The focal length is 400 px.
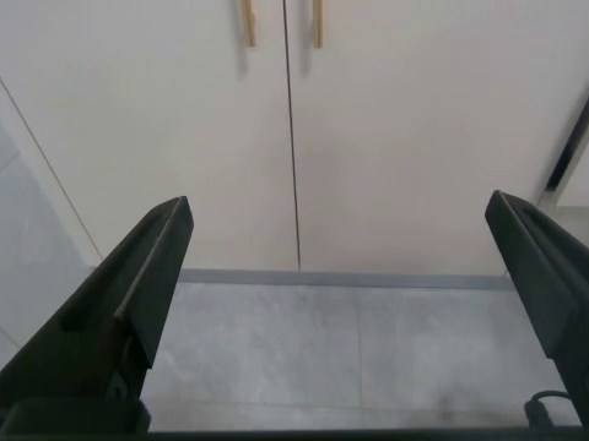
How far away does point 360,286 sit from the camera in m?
0.927

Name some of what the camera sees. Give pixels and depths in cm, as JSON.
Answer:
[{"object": "cabinet doors", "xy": [281, 110], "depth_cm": 56.2}]

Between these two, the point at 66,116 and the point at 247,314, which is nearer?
the point at 66,116

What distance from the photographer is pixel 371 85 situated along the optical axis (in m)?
0.525

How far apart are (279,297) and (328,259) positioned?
203 millimetres

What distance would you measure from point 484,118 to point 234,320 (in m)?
0.630

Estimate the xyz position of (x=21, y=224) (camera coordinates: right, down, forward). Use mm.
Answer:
(-447, 7, 669)

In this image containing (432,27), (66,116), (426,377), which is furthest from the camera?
(426,377)

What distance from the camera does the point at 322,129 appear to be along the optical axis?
578 millimetres

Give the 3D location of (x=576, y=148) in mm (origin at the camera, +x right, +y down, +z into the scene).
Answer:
(417, -106, 573)

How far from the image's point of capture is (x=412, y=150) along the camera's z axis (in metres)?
0.591

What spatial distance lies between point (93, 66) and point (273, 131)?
0.819 feet

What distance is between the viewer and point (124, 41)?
51.2 cm

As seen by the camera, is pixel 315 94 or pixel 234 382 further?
pixel 234 382

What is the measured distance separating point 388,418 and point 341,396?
92 mm

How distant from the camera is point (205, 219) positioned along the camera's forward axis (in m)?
0.726

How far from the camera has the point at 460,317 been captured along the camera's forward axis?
33.41 inches

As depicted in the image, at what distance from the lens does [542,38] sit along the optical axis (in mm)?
468
